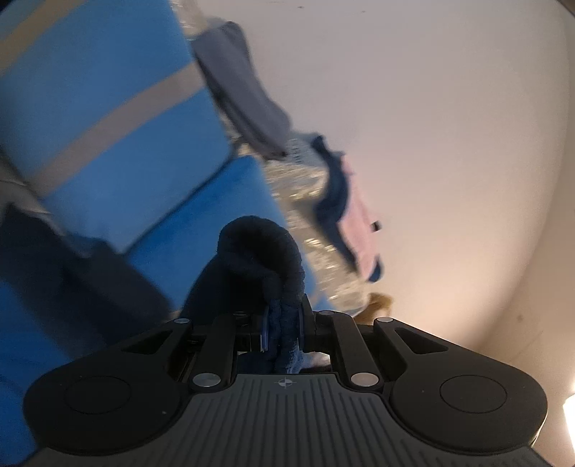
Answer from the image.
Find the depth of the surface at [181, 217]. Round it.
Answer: about 17 inches
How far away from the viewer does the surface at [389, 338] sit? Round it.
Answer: about 3 inches
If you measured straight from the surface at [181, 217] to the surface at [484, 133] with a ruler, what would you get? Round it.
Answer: about 42 inches
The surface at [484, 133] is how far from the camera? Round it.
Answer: about 30 inches
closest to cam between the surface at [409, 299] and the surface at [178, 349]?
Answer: the surface at [178, 349]
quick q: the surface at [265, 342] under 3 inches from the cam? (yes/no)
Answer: no
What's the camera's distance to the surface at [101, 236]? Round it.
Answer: about 14 inches
